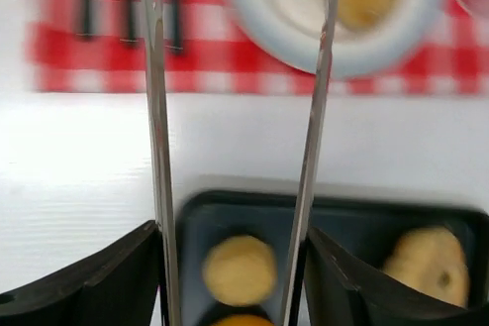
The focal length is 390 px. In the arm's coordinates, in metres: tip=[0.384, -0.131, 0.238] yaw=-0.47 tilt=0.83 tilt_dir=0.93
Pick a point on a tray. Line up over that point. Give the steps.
Tray: at (368, 228)
Going straight down, the gripper lands at: (198, 188)
Error right in the picture ≈ 0.175 m
Error up in the picture ≈ -0.041 m
Picture right, in the arm's axes = (cos(yaw), sin(yaw)) = (cos(-0.47), sin(-0.47)) = (0.892, -0.453)
Picture up, in the arm's axes = (-sin(yaw), cos(yaw)) = (0.453, 0.892)
Move = error right × picture right + error up × picture up = 0.175 × (0.892, -0.453) + (-0.041) × (0.453, 0.892) = (0.138, -0.116) m
Goal = tip + move = (0.384, -0.131) + (0.138, -0.116) = (0.522, -0.247) m
Length of the move = √(0.138² + (-0.116)²) = 0.180 m
Lined up already (within 0.02 m)? 0.180 ≥ 0.02, so no
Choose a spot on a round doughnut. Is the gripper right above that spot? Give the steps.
Round doughnut: at (239, 268)
Going straight down, the gripper lands at: (198, 188)
Error right in the picture ≈ 0.034 m
Error up in the picture ≈ -0.068 m
Picture right, in the arm's axes = (cos(yaw), sin(yaw)) = (cos(-0.47), sin(-0.47)) = (0.892, -0.453)
Picture up, in the arm's axes = (-sin(yaw), cos(yaw)) = (0.453, 0.892)
Move = error right × picture right + error up × picture up = 0.034 × (0.892, -0.453) + (-0.068) × (0.453, 0.892) = (0.000, -0.076) m
Goal = tip + move = (0.384, -0.131) + (0.000, -0.076) = (0.384, -0.207) m
Length of the move = √(0.000² + (-0.076)²) = 0.076 m
Lined up (within 0.02 m)? 0.076 ≥ 0.02, so no
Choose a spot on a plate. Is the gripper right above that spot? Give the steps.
Plate: at (278, 5)
Going straight down, the gripper lands at: (198, 188)
Error right in the picture ≈ 0.070 m
Error up in the picture ≈ 0.167 m
Picture right, in the arm's axes = (cos(yaw), sin(yaw)) = (cos(-0.47), sin(-0.47)) = (0.892, -0.453)
Picture up, in the arm's axes = (-sin(yaw), cos(yaw)) = (0.453, 0.892)
Move = error right × picture right + error up × picture up = 0.070 × (0.892, -0.453) + 0.167 × (0.453, 0.892) = (0.138, 0.117) m
Goal = tip + move = (0.384, -0.131) + (0.138, 0.117) = (0.522, -0.014) m
Length of the move = √(0.138² + 0.117²) = 0.181 m
Lined up (within 0.02 m)? 0.181 ≥ 0.02, so no
